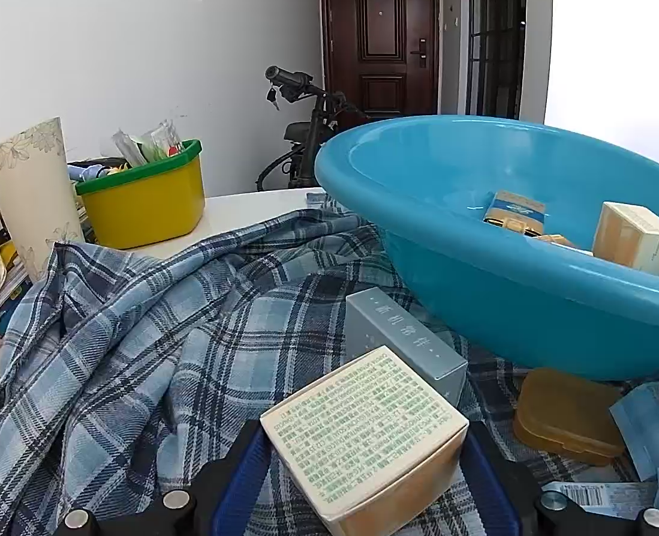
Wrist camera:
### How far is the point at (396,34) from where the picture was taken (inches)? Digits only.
131.9

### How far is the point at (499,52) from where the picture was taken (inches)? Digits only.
79.1

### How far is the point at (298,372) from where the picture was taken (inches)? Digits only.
7.6

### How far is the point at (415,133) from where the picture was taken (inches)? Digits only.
12.9

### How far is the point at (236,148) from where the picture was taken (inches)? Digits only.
59.3

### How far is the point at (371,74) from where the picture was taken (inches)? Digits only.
142.7

